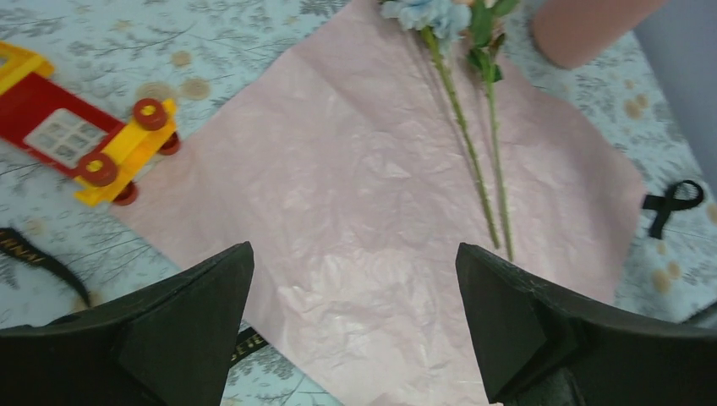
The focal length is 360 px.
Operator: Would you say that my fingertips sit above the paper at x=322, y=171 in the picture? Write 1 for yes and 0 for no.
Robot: 0.
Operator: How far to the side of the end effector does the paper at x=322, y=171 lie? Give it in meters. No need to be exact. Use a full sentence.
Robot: The lateral move that lines the hand up with the paper at x=322, y=171 is 0.04 m left.
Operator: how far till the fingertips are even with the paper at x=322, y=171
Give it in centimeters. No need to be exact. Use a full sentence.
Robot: The fingertips would come level with the paper at x=322, y=171 after a forward move of 22 cm.
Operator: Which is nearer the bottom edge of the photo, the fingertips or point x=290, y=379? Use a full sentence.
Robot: Point x=290, y=379 is nearer the bottom of the photo than the fingertips.
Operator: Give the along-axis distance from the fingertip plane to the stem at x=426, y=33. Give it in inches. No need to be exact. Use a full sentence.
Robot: Along the tool axis, the stem at x=426, y=33 sits beyond the tool tip by 16 in.
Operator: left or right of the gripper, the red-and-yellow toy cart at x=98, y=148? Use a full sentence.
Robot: The red-and-yellow toy cart at x=98, y=148 is positioned to the gripper's left.
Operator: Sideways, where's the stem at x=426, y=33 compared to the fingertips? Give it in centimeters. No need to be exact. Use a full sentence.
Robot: The arm's lateral step to align the jaws with the stem at x=426, y=33 is 9 cm right.
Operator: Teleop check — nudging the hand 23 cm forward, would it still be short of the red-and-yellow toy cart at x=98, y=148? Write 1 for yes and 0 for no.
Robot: 0
